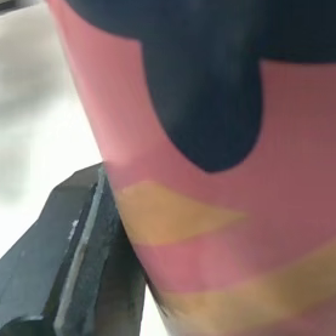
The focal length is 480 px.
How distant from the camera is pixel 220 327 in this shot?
64 millimetres

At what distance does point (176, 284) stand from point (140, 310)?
0.062 ft

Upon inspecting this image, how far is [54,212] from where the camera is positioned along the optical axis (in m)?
0.07

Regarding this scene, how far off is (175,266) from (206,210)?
0.01 meters

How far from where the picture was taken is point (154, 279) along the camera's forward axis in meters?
0.07

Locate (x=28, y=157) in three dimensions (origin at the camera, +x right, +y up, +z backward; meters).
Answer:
(-0.047, 0.004, -0.169)

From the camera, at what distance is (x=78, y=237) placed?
6.6 cm

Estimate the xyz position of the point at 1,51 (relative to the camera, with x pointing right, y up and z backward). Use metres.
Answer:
(-0.076, 0.054, -0.225)

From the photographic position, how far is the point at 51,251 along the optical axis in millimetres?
65

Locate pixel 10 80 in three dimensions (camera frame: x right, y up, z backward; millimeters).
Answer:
(-66, 37, -205)

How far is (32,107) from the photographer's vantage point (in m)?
0.19

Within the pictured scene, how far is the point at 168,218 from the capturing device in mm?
56

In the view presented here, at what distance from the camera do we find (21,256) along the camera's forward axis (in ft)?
0.21

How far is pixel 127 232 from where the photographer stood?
66 mm

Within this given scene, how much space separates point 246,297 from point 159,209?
1.5 centimetres
